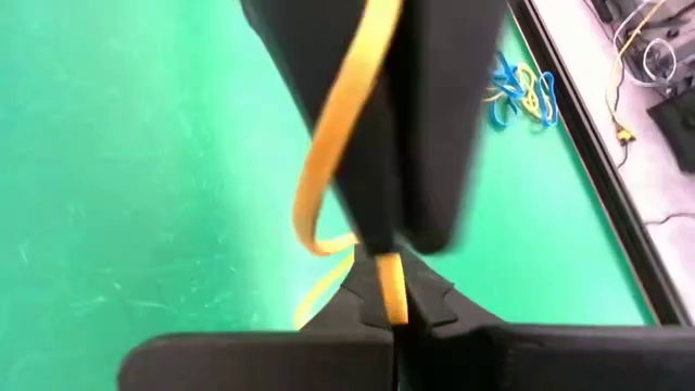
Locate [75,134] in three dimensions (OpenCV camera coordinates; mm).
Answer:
(-181, -40, 228)

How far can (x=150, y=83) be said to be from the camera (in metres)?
0.257

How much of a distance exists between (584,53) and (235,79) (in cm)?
246.1

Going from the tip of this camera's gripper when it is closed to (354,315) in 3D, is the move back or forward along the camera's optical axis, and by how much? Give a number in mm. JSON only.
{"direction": "back", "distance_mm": 40}

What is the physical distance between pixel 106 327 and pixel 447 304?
0.695 ft

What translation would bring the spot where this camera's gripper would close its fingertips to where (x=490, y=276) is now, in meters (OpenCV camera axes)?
(0.108, 0.051, 0.195)

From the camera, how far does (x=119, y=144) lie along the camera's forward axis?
0.772 feet

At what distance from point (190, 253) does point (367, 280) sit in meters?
0.185

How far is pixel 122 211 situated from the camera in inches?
8.76

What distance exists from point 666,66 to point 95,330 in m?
3.048

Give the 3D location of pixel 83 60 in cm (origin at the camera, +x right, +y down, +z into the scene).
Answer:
(-18.9, -9.5, 24.5)

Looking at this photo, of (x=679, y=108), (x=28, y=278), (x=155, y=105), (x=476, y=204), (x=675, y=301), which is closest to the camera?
(x=28, y=278)

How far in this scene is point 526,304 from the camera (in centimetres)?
30.7

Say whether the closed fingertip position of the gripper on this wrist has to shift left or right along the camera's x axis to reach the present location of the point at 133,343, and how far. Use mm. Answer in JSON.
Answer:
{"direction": "left", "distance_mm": 32}

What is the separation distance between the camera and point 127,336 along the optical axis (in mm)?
201

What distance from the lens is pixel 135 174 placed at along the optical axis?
23.3 cm

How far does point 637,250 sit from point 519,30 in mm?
293

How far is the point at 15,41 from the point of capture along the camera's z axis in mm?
234

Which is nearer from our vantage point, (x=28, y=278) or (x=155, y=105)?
(x=28, y=278)

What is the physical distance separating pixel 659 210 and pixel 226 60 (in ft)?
7.526

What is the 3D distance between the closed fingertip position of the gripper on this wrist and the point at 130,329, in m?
0.178

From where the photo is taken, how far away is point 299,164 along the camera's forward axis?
0.278 meters

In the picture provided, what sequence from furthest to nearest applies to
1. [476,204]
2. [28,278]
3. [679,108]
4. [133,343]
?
1. [679,108]
2. [476,204]
3. [28,278]
4. [133,343]

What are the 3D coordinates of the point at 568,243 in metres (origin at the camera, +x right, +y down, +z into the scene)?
(0.216, 0.048, 0.351)

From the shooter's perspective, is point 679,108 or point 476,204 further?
point 679,108

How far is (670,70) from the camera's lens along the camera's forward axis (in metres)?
2.194

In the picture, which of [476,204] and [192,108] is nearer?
[192,108]
